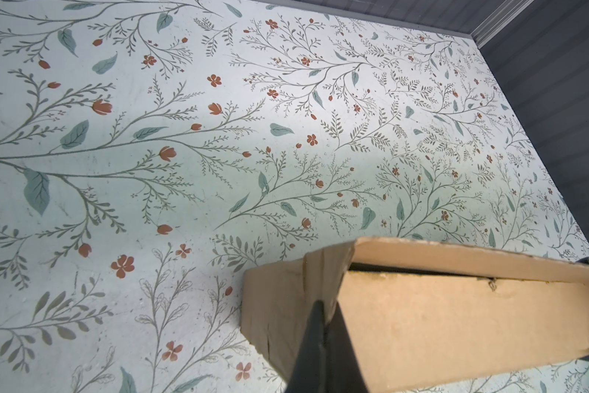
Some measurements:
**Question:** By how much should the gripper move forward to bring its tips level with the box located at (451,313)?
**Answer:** 2.6 cm

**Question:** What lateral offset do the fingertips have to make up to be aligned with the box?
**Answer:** right: 6.9 cm

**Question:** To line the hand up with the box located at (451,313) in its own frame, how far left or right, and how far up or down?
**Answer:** right: 6.9 cm, down: 3.5 cm

